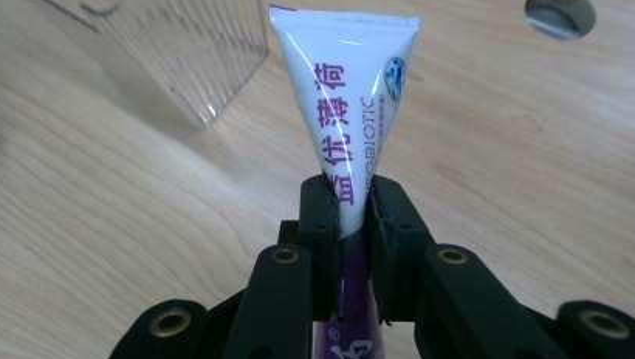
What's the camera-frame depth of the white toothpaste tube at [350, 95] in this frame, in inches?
3.3 inches
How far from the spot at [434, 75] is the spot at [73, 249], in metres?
0.259 metres
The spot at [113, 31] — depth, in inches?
5.1 inches
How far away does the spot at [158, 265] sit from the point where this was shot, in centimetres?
19.9 centimetres
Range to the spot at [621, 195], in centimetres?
20.2 centimetres
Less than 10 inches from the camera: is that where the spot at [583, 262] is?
yes
